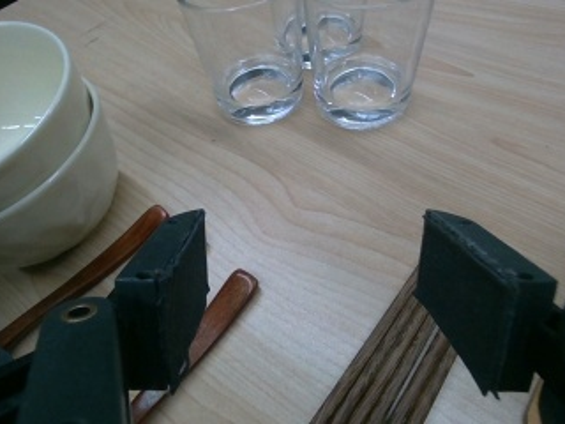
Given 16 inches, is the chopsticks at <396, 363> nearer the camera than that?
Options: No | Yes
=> Yes
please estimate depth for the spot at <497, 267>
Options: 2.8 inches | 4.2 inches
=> 2.8 inches
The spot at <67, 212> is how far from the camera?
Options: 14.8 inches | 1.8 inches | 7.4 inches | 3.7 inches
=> 7.4 inches
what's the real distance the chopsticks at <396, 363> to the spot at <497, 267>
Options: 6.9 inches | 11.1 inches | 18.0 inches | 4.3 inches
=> 4.3 inches
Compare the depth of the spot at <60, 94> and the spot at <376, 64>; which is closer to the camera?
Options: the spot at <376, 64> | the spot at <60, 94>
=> the spot at <60, 94>
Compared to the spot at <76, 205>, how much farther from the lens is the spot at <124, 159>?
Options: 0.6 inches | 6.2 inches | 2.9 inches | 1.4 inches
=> 2.9 inches
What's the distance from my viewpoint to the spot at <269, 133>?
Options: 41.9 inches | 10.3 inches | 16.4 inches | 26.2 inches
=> 10.3 inches
